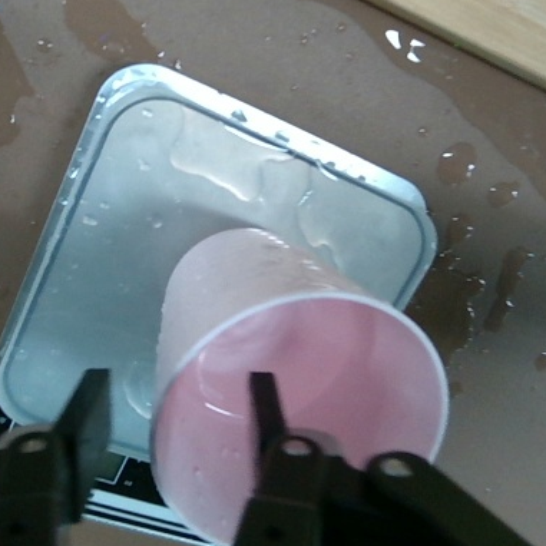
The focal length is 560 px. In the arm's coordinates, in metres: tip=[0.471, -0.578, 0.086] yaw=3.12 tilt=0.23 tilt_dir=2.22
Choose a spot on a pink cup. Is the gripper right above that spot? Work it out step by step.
Pink cup: pixel (252, 305)
Where the gripper would land: (178, 422)
Gap right in the image ≈ 0.016 m
Gap up in the image ≈ 0.047 m
Image right, in the arm's axes = (cos(yaw), sin(yaw)) = (cos(3.12), sin(3.12)) = (-1.000, 0.022)
Image up, in the arm's axes = (-sin(yaw), cos(yaw)) = (-0.022, -1.000)
Move = gap right · image right + gap up · image up = 0.016 · (-1.000, 0.022) + 0.047 · (-0.022, -1.000) = (-0.017, -0.047) m
Goal = tip + move = (0.471, -0.578) + (-0.017, -0.047) = (0.454, -0.625) m
Distance to move = √((-0.017)² + (-0.047)²) = 0.050 m
Lined up (within 0.02 m)? 0.050 ≥ 0.02, so no
